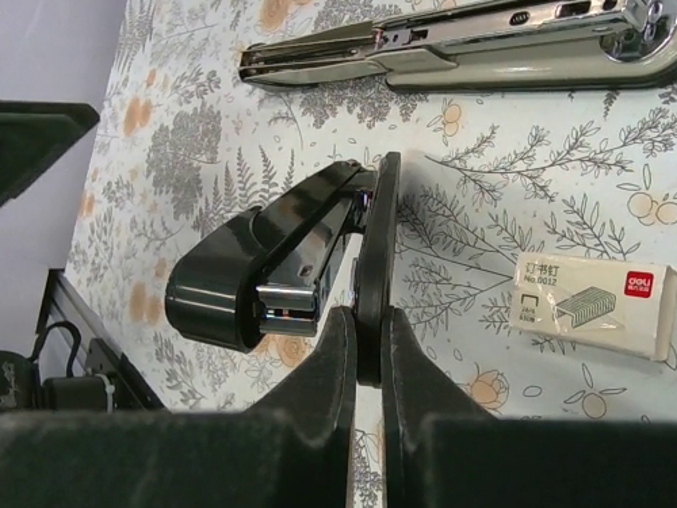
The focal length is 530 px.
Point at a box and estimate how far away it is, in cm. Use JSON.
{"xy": [608, 304], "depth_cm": 18.2}
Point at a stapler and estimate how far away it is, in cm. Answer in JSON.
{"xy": [623, 29], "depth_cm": 18.9}
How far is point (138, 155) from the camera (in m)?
0.561
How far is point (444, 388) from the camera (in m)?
0.089
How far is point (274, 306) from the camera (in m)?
0.149
